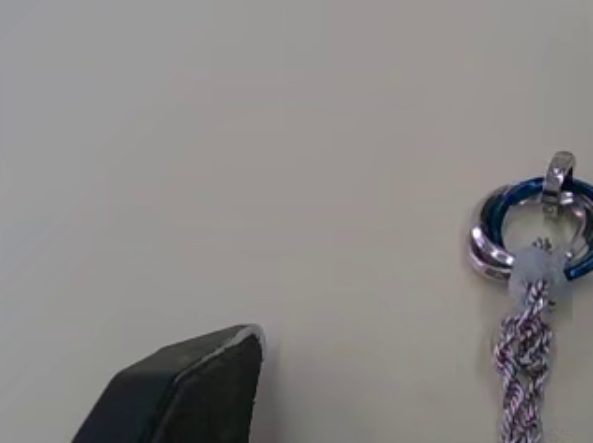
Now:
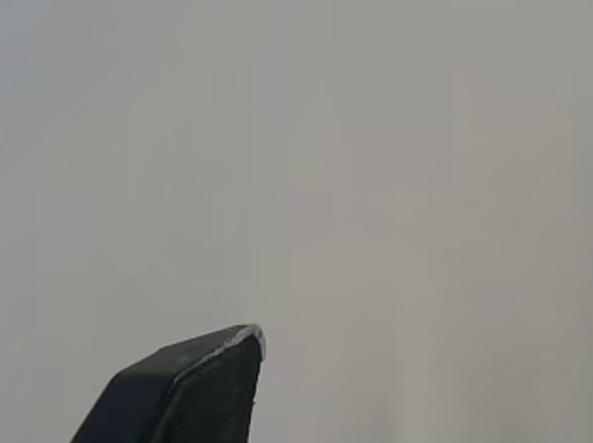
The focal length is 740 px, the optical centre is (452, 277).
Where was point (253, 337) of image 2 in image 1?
on the gripper
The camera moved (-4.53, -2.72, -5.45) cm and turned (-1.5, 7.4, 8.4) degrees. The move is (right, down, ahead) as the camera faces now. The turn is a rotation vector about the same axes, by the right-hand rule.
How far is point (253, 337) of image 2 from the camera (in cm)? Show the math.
In image 1: it moves with the camera, so can't triangulate
Depth ≈ 10.0 cm
